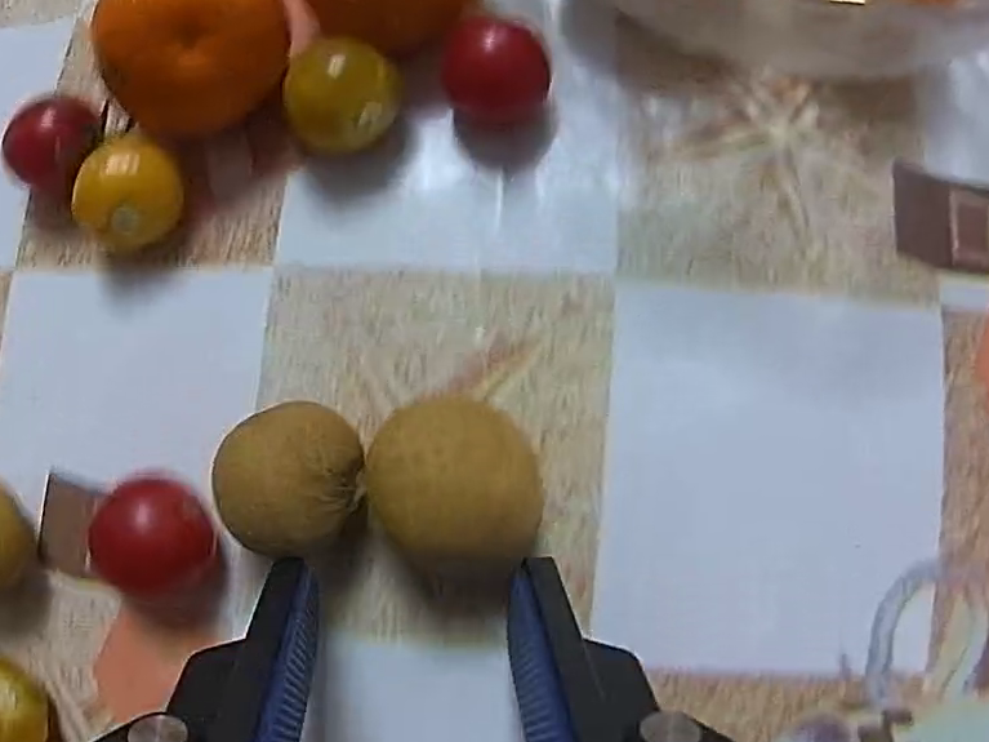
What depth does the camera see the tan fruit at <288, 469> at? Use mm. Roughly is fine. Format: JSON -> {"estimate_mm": 121}
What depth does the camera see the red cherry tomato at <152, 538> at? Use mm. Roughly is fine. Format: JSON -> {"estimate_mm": 125}
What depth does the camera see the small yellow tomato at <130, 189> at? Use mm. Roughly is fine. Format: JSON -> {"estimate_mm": 138}
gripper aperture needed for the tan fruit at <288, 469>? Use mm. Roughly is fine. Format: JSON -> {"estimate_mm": 26}
